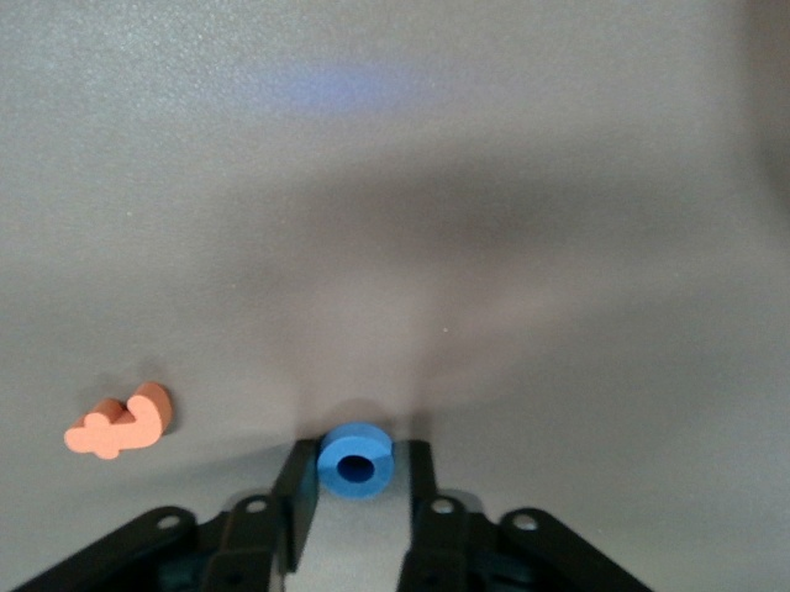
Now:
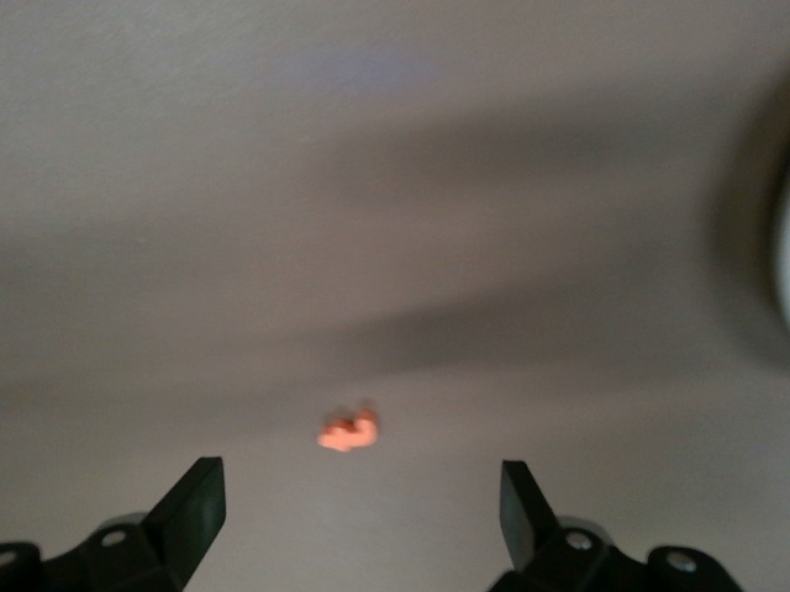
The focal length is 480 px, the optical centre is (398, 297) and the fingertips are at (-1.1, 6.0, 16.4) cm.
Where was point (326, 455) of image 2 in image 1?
[78, 467]
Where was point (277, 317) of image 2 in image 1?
out of view
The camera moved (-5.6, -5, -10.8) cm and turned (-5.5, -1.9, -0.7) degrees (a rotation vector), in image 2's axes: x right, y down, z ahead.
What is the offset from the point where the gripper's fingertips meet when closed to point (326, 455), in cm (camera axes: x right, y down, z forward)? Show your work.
Same point in image 1: (78, 467)
Lens distortion: small
Corrected for the turn = (78, 467) rotated by (5.5, 1.9, 0.7) degrees = (107, 410)
Shift in x = 107 - 326 = -219 px
Pixels from centre = 107 - 398 = -291 px
Depth = (focal length * move right - pixels from centre * move ahead) / shift = (480 * (-5.6) - (-291) * (-10.8)) / (-219) = (-2688 - 3142.8) / (-219) = -5830.8 / (-219) = 26.6 cm
Right of the camera = (x - centre x) * depth / focal length = (326 - 398) * 26.6 / 480 = -4.0 cm
Down from the camera = (y - centre y) * depth / focal length = (455 - 297) * 26.6 / 480 = 8.8 cm
From the fingertips = (right, down, depth) - fingertips = (-4.0, 8.8, 26.6) - (-1.1, 6.0, 16.4) = (-2.9, 2.8, 10.2) cm
If I closed now, would that point be between the fingertips? no
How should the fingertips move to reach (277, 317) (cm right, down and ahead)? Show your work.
Same point in image 1: out of view, so can't triangulate
Depth by eye ≈ 23.6 cm
Right of the camera = (x - centre x) * depth / focal length = (277 - 398) * 23.6 / 480 = -5.9 cm
Down from the camera = (y - centre y) * depth / focal length = (317 - 297) * 23.6 / 480 = 1.0 cm
From the fingertips = (right, down, depth) - fingertips = (-5.9, 1.0, 23.6) - (-1.1, 6.0, 16.4) = (-4.8, -5.0, 7.2) cm
If I closed now, would that point be between the fingertips? no
